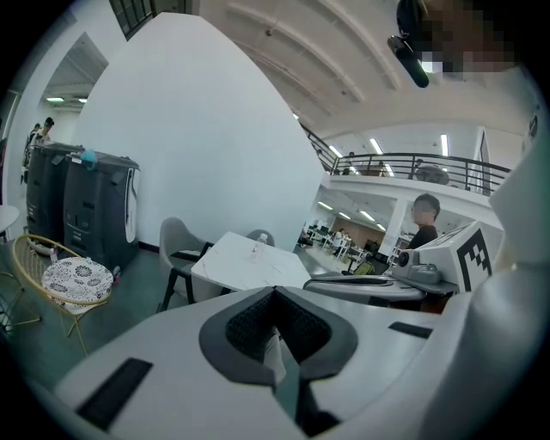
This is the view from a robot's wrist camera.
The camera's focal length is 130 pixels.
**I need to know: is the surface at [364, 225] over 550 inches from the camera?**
no

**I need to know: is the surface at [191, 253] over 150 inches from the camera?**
no

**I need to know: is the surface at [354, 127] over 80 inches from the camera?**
yes

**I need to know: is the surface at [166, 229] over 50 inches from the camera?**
no

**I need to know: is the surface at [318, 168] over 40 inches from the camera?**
yes

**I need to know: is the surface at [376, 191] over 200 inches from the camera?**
no

